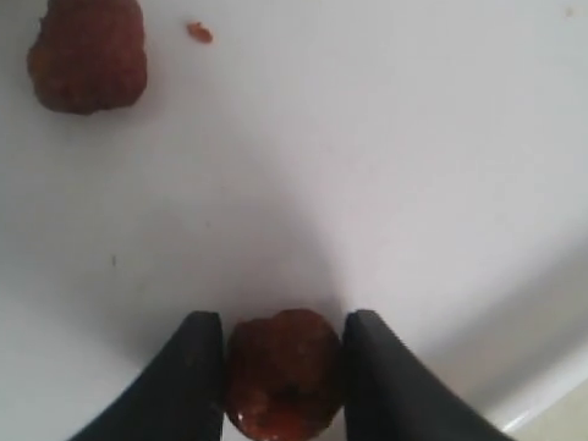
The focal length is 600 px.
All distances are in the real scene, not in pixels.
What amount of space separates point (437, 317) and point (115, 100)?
0.08 metres

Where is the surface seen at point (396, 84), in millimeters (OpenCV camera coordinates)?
(23, -31, 136)

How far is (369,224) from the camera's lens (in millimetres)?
134

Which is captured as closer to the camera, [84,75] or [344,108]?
[84,75]

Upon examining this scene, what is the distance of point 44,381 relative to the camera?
0.13 metres

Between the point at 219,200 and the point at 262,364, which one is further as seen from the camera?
the point at 219,200

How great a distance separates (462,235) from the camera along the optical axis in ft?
0.45

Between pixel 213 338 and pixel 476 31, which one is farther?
pixel 476 31

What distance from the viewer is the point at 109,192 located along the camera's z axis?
0.13m

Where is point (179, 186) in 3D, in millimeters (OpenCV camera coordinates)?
(-25, -7, 131)

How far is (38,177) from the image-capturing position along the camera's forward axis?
5.03 inches

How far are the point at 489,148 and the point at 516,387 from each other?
53mm

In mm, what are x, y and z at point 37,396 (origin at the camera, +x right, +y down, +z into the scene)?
(-53, 36, 127)

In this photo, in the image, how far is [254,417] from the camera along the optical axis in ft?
0.36

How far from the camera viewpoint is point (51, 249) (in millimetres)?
128

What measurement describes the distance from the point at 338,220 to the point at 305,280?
15 mm

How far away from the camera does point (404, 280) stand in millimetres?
135

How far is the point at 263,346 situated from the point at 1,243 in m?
0.06

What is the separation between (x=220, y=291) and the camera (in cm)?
13.1

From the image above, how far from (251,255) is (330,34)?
5.3 centimetres

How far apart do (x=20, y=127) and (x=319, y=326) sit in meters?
0.08
